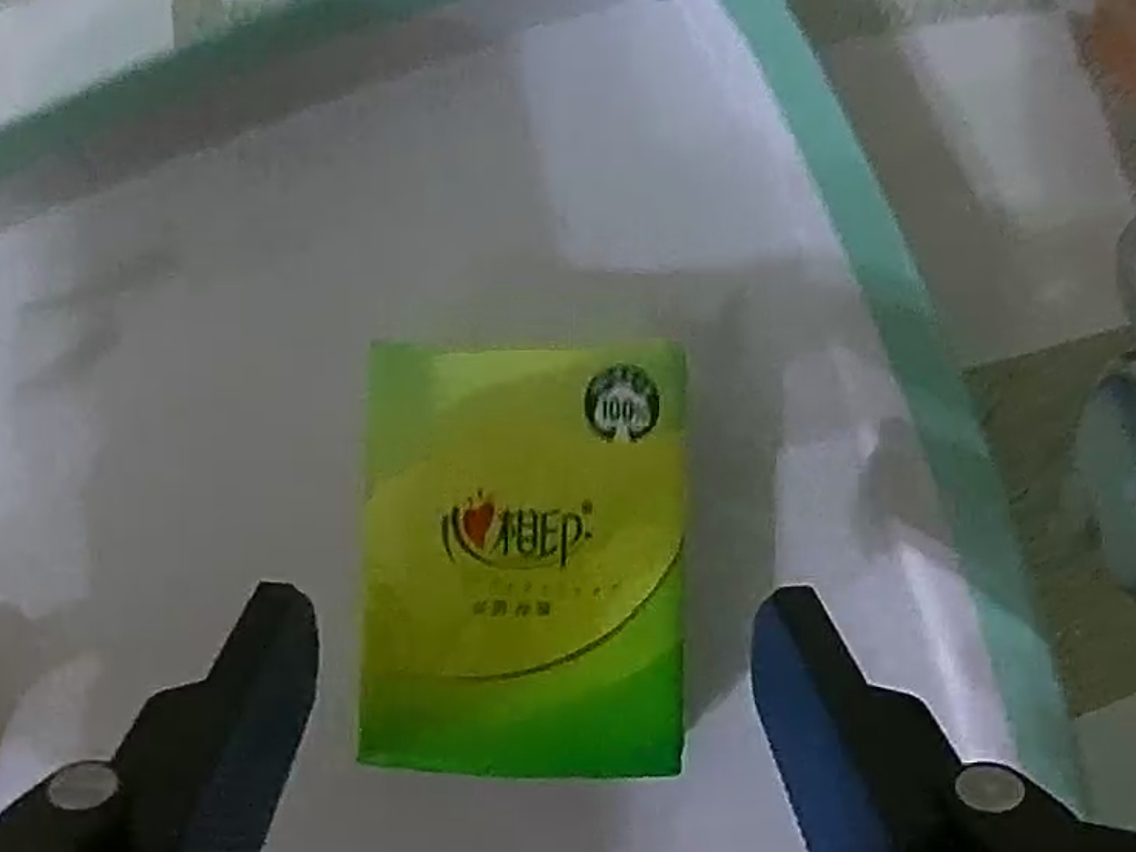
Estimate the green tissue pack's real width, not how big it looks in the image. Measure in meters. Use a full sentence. The physical width of the green tissue pack comes out to 0.045 m.
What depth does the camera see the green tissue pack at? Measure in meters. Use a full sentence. The green tissue pack has a depth from the camera of 0.132 m.
